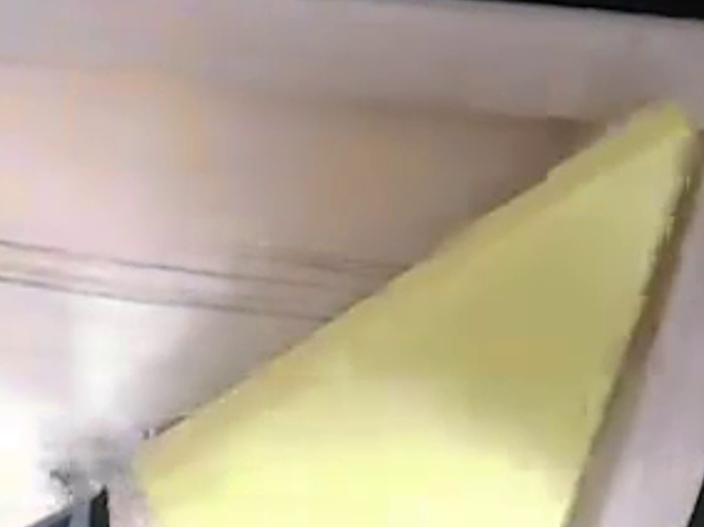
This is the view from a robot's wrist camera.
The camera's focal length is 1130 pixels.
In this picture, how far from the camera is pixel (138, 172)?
In camera coordinates, pixel (138, 172) has a depth of 12.3 cm.
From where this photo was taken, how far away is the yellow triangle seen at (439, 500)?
From the lens, the yellow triangle seen at (439, 500) is about 13.3 cm away.
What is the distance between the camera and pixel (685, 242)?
Relative to the camera, pixel (685, 242) sits at a depth of 13.0 cm.
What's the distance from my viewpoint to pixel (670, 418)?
The depth at pixel (670, 418) is 13.8 cm.
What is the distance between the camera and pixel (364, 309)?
The distance from the camera to pixel (364, 309) comes out to 12.6 cm.
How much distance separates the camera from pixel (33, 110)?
The camera is separated from pixel (33, 110) by 11.9 cm.
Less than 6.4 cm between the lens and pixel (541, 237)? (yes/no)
No.
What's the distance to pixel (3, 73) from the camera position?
The camera is separated from pixel (3, 73) by 11.7 cm.
